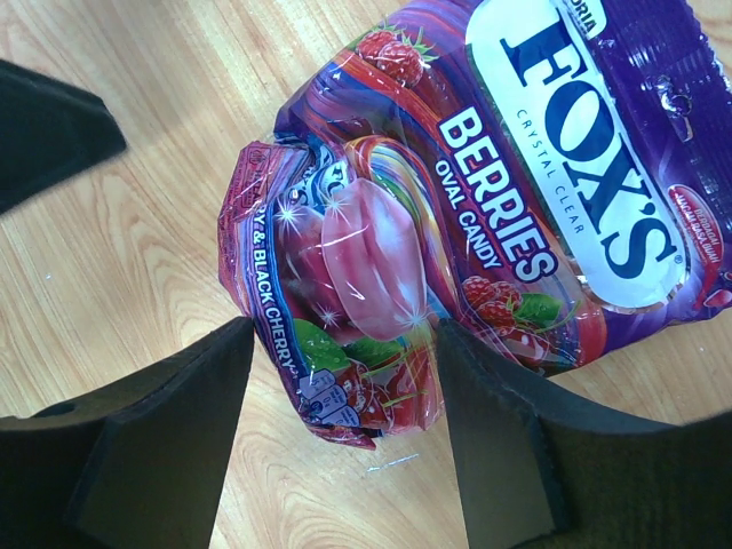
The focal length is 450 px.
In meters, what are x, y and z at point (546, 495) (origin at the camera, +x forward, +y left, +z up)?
(0.063, -0.026, -0.032)

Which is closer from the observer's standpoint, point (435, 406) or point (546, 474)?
point (546, 474)

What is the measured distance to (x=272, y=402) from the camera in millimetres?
178

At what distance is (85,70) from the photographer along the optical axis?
6.87 inches

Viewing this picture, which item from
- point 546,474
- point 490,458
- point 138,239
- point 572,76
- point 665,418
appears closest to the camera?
point 546,474

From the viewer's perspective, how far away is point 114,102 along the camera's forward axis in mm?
174

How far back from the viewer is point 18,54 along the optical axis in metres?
0.179

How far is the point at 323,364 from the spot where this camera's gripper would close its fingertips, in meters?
0.013

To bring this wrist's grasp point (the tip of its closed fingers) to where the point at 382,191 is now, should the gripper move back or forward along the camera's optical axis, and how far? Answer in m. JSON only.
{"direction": "back", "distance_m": 0.019}

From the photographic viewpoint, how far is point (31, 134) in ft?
0.364

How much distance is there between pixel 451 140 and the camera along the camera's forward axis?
4.95 inches

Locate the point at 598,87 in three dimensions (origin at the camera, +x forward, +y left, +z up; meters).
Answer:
(0.120, -0.064, 0.050)

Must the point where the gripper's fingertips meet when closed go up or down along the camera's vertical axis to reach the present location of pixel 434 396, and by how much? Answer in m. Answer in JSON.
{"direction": "down", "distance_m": 0.024}

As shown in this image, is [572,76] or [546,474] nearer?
[546,474]

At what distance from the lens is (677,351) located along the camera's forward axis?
0.150 meters

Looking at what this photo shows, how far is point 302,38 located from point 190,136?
0.056 metres

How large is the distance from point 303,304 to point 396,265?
3.2 centimetres

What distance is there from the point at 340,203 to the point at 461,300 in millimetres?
49

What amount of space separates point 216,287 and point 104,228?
0.178 feet

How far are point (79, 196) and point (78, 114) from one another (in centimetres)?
7.7

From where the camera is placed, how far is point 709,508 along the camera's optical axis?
3.9cm

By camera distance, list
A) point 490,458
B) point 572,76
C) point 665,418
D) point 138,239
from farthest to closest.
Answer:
point 138,239, point 665,418, point 572,76, point 490,458

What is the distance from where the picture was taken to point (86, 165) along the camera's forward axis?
123mm

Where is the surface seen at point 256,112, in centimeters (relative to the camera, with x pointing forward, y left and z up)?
(16.5, 3.9, 5.9)

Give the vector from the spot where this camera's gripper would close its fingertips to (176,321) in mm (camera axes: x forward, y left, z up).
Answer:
(32, 70, -1)

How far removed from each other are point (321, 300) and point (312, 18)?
0.330ft

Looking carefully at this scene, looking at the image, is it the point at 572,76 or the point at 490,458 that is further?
the point at 572,76
